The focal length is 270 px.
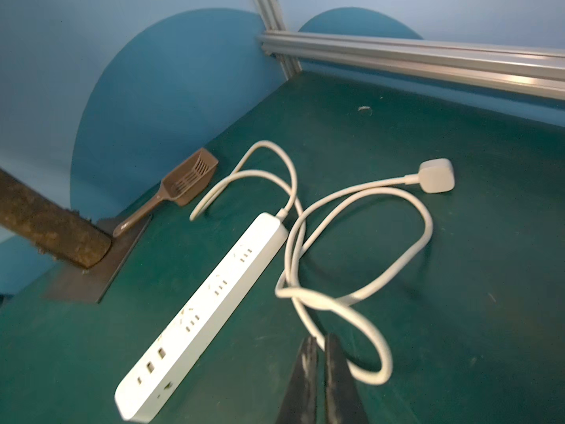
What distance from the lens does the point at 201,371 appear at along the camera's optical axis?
28.9 cm

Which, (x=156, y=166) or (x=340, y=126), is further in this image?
(x=156, y=166)

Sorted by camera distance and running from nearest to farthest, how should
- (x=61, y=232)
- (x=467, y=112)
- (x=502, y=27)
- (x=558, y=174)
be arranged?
(x=558, y=174), (x=502, y=27), (x=467, y=112), (x=61, y=232)

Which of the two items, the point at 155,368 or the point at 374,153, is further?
the point at 374,153

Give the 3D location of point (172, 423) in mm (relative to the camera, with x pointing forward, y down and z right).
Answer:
(270, 185, -101)

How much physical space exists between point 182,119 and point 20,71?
0.763 feet

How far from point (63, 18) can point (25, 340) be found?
45.2cm

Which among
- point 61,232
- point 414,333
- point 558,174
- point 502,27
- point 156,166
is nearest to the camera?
point 414,333

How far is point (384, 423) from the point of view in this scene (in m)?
0.20

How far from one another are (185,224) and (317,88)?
367 millimetres

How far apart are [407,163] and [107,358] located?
0.44 meters

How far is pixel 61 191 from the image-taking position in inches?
21.36

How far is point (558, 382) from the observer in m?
0.16

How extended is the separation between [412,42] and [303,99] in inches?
9.96

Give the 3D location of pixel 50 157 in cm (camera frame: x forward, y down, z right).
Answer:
(51.5, -8.9, -39.8)

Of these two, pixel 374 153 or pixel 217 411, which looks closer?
pixel 217 411

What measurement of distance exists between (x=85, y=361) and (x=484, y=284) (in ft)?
1.50

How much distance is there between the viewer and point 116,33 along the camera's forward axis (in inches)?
19.16

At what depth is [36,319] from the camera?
0.46 meters

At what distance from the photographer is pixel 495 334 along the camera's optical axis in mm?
194

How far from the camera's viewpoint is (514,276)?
8.23 inches

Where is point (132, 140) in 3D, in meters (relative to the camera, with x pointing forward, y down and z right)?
(0.560, -0.132, -0.288)

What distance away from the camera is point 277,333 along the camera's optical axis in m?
0.28
